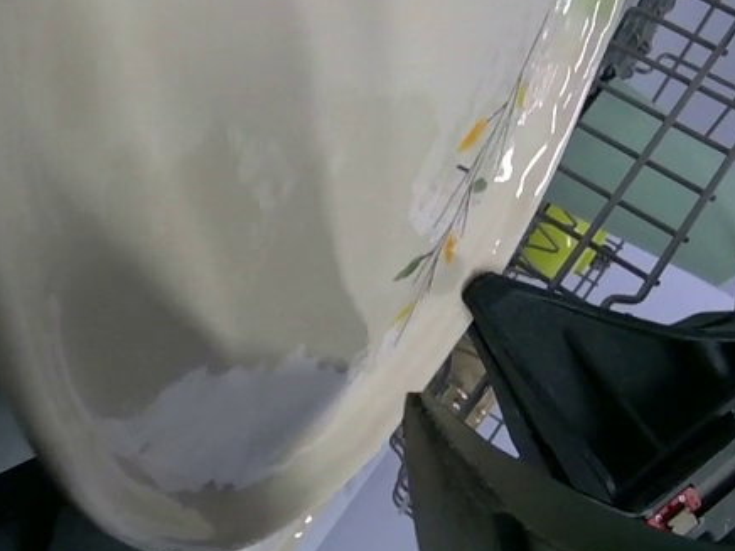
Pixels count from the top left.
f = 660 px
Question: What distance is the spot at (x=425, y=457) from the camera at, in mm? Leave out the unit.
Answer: 118

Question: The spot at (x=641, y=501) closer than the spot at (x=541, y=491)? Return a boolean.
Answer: False

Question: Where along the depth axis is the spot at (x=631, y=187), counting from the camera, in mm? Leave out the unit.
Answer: 413

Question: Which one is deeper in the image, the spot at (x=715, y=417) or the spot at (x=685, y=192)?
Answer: spot at (x=685, y=192)

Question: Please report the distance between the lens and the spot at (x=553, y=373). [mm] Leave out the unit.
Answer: 220

